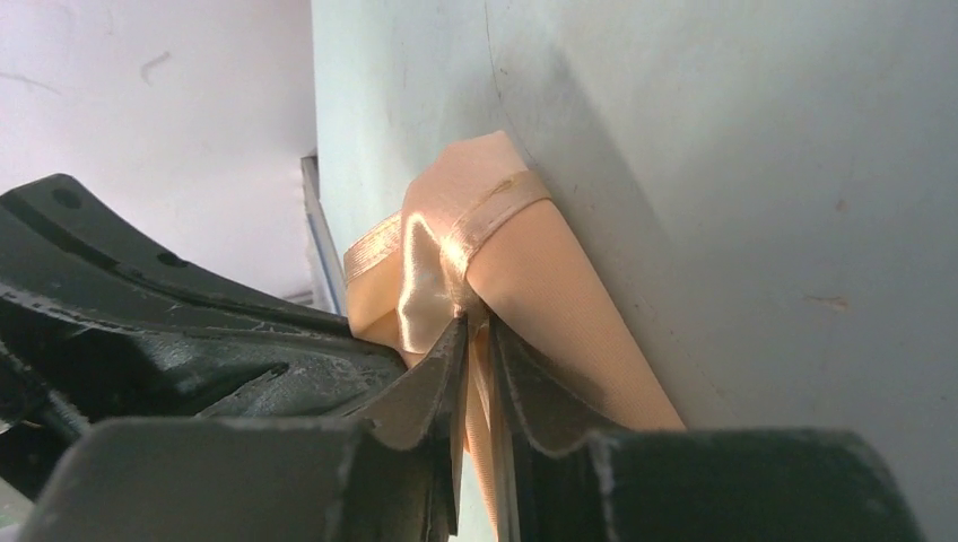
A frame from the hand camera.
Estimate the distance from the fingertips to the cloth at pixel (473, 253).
About 42 mm.
